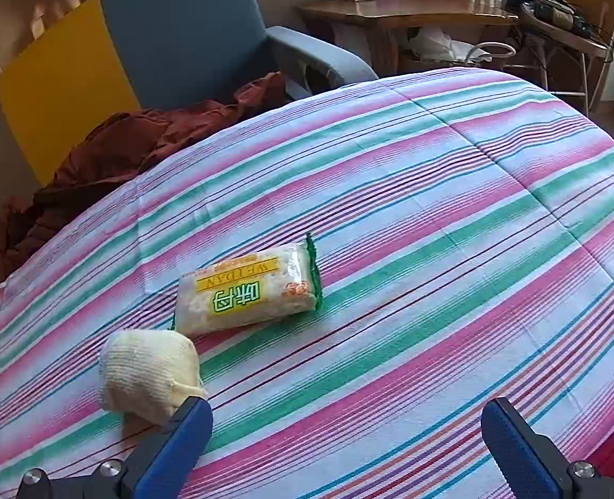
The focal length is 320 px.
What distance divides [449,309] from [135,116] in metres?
0.514

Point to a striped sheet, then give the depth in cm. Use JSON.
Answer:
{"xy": [453, 230], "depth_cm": 21.7}

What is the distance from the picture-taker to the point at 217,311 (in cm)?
19.5

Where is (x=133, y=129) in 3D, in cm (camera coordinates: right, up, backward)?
(-27.7, 20.0, -43.9)

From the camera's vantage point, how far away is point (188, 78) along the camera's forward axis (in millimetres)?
734

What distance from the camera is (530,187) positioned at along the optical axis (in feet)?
0.755

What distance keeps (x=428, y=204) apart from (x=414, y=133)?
0.106 m

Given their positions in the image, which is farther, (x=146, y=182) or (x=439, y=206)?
(x=146, y=182)

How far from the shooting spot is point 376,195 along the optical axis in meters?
0.253

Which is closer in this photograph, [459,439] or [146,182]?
[459,439]

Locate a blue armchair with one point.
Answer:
(190, 25)

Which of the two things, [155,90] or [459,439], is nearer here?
[459,439]

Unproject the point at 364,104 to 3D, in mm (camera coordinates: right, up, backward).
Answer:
(62, 174, -354)

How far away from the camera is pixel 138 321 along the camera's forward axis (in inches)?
9.06

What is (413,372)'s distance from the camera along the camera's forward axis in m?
0.162

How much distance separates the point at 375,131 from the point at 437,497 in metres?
0.314

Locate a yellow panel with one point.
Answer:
(63,93)

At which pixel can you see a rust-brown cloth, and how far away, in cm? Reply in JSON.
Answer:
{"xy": [111, 156], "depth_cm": 43.2}

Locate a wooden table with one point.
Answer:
[400, 14]

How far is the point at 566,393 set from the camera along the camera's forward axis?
12.7 centimetres

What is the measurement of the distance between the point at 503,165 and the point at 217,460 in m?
0.321

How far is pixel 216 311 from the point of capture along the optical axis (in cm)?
19.5
